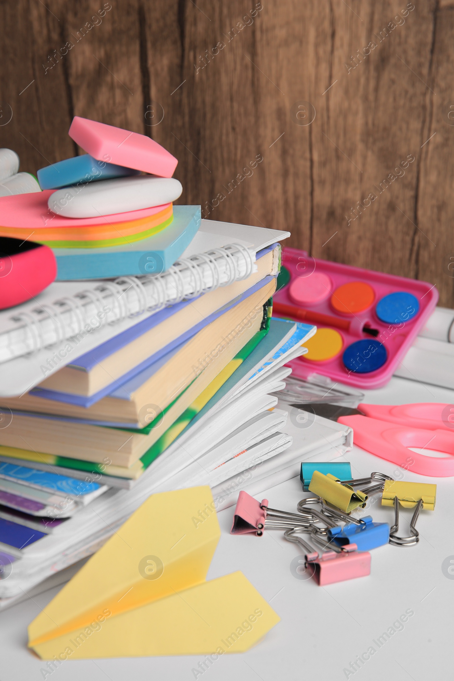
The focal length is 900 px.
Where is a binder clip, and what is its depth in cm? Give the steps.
Location: (352, 525)
Edges: (299, 502), (388, 540)
Apparent span = √((388 - 299)² + (540 - 502)²) = 97 px
True span ≈ 3.8 cm
Depth = focal length · true span / apparent span = 900 · 3.8 / 97 = 35.3 cm
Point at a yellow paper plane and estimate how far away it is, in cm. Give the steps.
Location: (155, 590)
Edges: (28, 629), (239, 572)
Apparent span = √((239 - 28)² + (629 - 572)²) = 219 px
True span ≈ 7.6 cm
Depth = focal length · true span / apparent span = 900 · 7.6 / 219 = 31.2 cm
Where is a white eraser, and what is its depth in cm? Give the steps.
Location: (114, 195)
Edges: (48, 205), (181, 187)
Apparent span = √((181 - 48)² + (205 - 187)²) = 134 px
True span ≈ 5.3 cm
Depth = focal length · true span / apparent span = 900 · 5.3 / 134 = 35.6 cm
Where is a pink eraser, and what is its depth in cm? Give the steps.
Location: (122, 147)
Edges: (70, 126), (175, 167)
Apparent span = √((175 - 70)² + (167 - 126)²) = 113 px
True span ≈ 4.4 cm
Depth = focal length · true span / apparent span = 900 · 4.4 / 113 = 35.0 cm
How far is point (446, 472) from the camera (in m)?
0.395
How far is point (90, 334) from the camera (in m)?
0.318
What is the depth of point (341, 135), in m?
0.536
